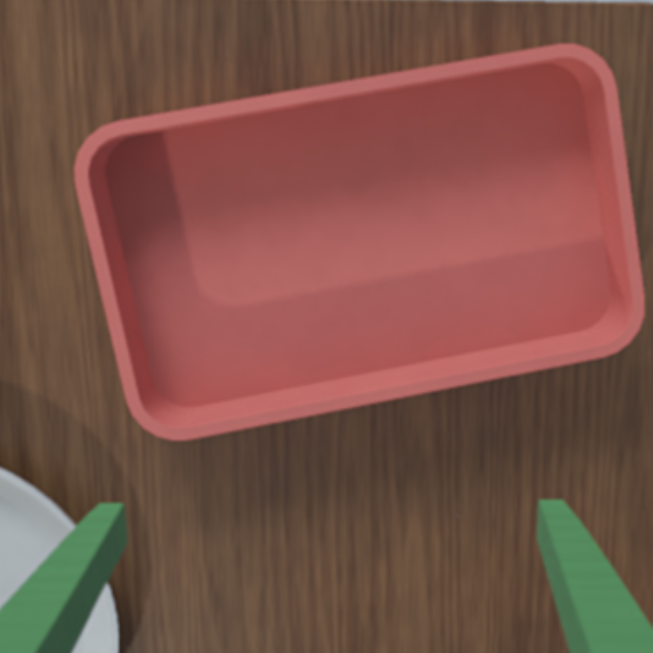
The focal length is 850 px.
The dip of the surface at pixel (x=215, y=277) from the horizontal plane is 0°.
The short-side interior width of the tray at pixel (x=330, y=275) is 15 centimeters.
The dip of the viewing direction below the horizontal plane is 78°.
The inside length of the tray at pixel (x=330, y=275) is 25 centimeters.
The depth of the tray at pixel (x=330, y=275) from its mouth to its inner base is 3 centimeters.
